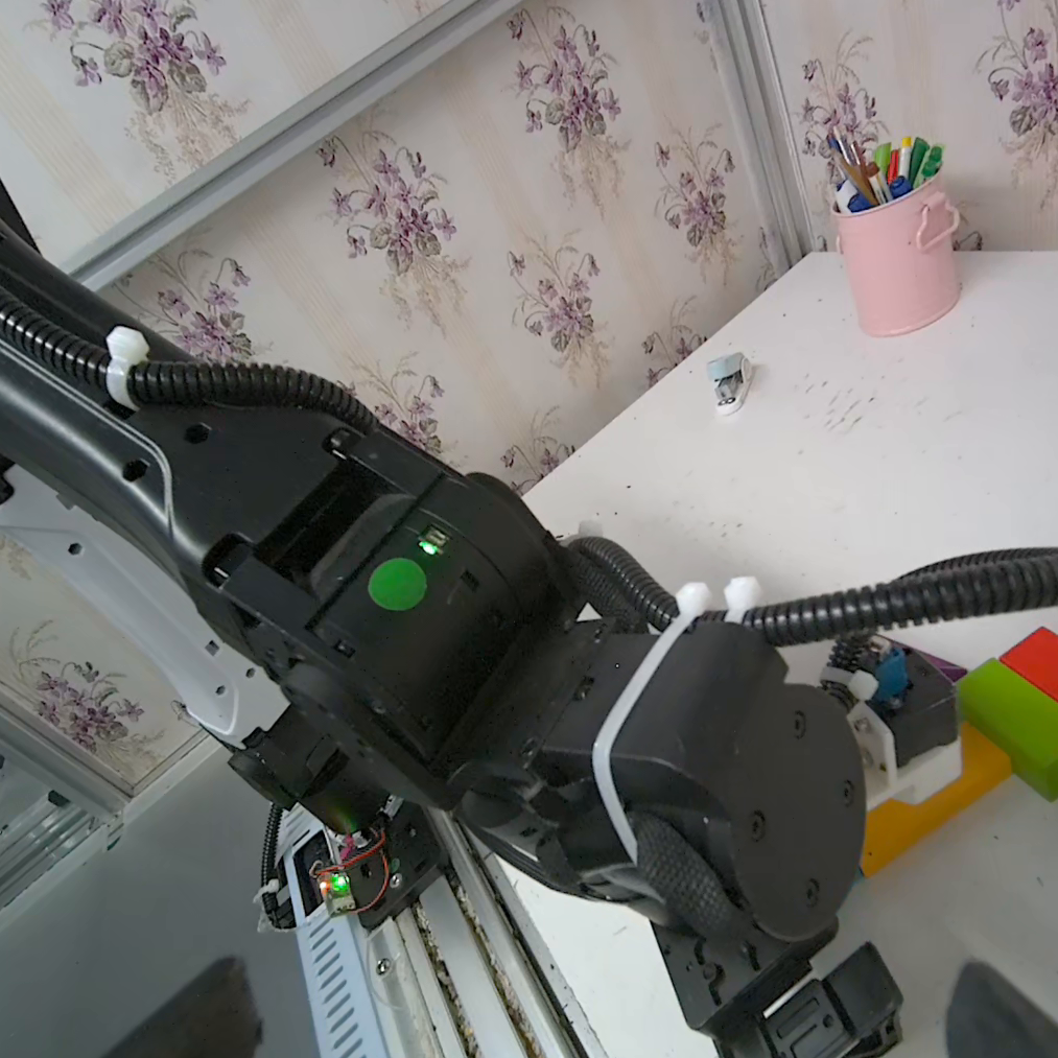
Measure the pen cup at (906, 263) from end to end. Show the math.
Real span ≈ 11.1 cm
Opposite edges: (889, 201), (924, 325)
Span in pixels = √((924 − 889)² + (325 − 201)²) = 129 px
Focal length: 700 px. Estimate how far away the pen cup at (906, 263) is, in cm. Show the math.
Depth = focal length × real span / span in pixels = 700 × 11.1 / 129 = 60.2 cm
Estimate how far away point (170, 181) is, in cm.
60.0
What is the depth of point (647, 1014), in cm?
35.8
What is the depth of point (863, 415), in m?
0.614
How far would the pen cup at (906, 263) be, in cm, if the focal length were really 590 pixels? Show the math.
Depth = focal length × real span / span in pixels = 590 × 11.1 / 129 = 50.8 cm
